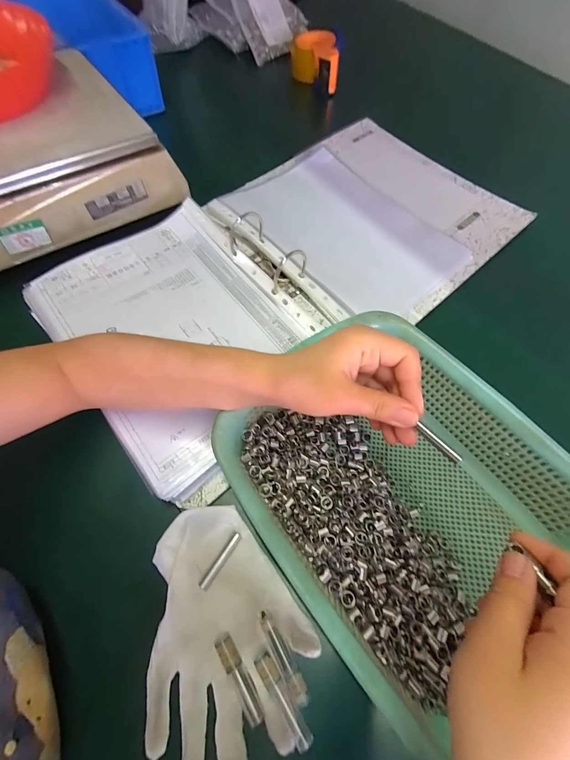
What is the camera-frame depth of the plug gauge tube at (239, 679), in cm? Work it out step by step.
Edge pixels: (220, 636), (260, 724)
Actual span across the view ≈ 7.2 cm
Span in the image = √((260 - 220)² + (724 - 636)²) = 97 px
Focal length ≈ 330 px
Distance from the camera = focal length · actual span / span in the image = 330 · 7.2 / 97 = 24.5 cm
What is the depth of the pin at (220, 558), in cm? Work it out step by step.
Edge pixels: (240, 533), (200, 589)
Actual span across the view ≈ 5.8 cm
Span in the image = √((240 - 200)² + (589 - 533)²) = 69 px
Distance from the camera = focal length · actual span / span in the image = 330 · 5.8 / 69 = 27.7 cm
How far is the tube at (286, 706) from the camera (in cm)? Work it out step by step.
Edge pixels: (260, 654), (307, 750)
Actual span across the view ≈ 7.8 cm
Span in the image = √((307 - 260)² + (750 - 654)²) = 107 px
Distance from the camera = focal length · actual span / span in the image = 330 · 7.8 / 107 = 24.1 cm
